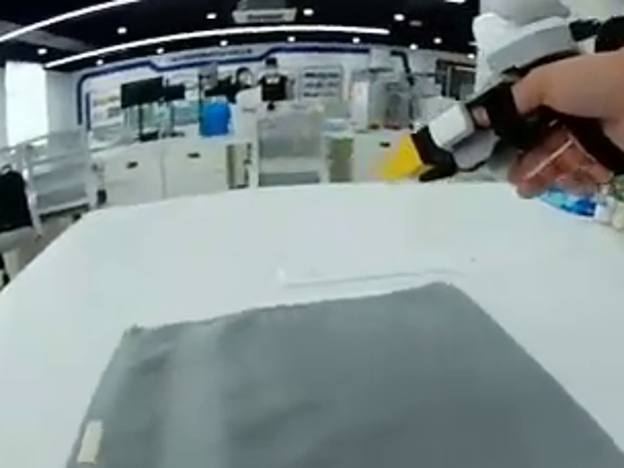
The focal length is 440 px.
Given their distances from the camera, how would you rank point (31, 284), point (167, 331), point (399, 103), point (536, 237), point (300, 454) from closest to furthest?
1. point (300, 454)
2. point (167, 331)
3. point (31, 284)
4. point (536, 237)
5. point (399, 103)

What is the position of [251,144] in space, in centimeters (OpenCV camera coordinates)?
(-39.8, -57.9, 275.2)

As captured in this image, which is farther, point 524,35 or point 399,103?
point 399,103

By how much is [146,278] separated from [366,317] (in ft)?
1.03

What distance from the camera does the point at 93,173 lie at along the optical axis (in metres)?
2.54

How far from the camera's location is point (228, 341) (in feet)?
1.30

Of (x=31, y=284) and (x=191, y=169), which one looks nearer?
(x=31, y=284)

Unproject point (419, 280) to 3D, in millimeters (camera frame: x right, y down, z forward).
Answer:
(131, 55, 519)

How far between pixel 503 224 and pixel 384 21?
20.849 ft

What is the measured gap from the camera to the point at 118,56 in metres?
6.12

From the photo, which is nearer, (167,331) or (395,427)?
(395,427)

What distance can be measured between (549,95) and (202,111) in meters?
3.44

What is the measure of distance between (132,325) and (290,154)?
2.38 m

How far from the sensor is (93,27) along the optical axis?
214.93 inches

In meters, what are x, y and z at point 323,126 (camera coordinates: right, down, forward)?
(0.051, -0.703, 2.787)

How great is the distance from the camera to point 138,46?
6.04m

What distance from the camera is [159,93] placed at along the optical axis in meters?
5.33

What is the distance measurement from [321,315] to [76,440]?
0.27 meters

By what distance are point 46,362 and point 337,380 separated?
0.30 metres

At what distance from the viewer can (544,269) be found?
55.4cm

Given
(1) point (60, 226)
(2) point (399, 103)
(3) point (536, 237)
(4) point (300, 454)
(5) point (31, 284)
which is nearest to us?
(4) point (300, 454)

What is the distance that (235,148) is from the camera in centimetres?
278.6

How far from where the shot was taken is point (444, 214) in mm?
835
